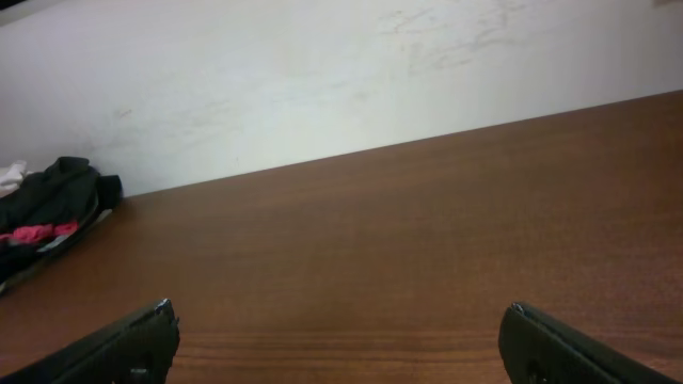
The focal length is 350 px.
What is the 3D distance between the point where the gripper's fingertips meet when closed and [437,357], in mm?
202

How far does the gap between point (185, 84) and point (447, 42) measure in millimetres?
452

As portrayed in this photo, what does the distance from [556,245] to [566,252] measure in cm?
1.1

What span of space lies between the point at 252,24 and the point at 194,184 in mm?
348

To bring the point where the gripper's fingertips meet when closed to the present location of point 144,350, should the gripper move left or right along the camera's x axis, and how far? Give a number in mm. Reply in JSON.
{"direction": "left", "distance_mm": 45}

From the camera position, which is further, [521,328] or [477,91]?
[477,91]

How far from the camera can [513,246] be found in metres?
0.332

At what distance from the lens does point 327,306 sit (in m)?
0.334

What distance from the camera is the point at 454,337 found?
0.884 feet

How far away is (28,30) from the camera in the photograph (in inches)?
23.81

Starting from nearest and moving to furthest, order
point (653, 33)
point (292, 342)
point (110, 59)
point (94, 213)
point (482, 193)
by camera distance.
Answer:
point (292, 342)
point (482, 193)
point (653, 33)
point (110, 59)
point (94, 213)

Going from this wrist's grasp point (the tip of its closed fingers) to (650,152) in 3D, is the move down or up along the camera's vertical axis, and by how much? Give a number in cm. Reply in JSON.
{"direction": "up", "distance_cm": 8.0}

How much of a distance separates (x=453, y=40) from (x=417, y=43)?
0.052m

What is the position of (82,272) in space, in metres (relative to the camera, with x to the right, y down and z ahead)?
(-0.394, 0.126, 0.528)

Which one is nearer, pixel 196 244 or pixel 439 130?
pixel 196 244

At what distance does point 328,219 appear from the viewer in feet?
1.539

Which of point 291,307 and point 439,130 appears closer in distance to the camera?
point 291,307

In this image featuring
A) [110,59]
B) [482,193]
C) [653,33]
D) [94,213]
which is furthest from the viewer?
[94,213]

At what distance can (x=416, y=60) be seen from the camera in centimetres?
54.5

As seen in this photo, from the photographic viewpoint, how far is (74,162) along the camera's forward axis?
0.674m

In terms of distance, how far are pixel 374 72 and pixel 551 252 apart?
0.378 m

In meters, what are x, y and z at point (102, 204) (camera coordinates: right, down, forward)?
(-0.481, 0.028, 0.702)

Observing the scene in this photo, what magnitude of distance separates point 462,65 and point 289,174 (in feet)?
1.121

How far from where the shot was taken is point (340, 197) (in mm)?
508

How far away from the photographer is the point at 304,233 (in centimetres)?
45.4

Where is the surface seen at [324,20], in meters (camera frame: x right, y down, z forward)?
(-0.021, -0.262, 0.532)

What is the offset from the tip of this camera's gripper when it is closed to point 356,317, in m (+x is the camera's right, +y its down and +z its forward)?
(0.017, 0.080, 0.218)
